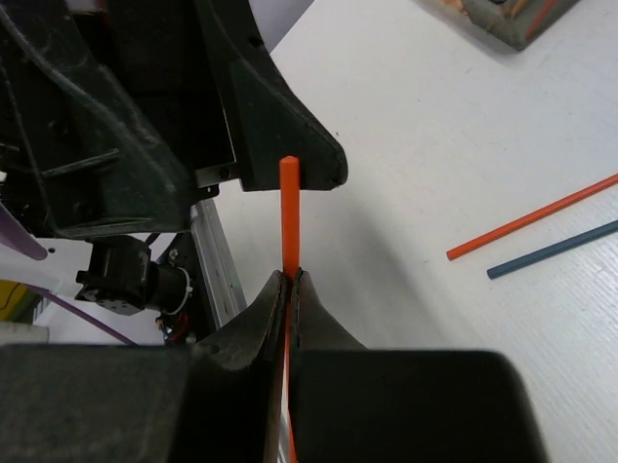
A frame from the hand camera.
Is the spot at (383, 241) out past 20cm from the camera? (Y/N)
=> Y
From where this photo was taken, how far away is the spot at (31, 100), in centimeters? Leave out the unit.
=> 13.5
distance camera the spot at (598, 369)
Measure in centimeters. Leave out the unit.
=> 23.5
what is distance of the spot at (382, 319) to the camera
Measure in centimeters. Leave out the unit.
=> 34.0
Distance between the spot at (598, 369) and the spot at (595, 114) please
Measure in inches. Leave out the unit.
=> 7.2
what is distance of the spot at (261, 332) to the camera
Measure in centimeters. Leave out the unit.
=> 8.5
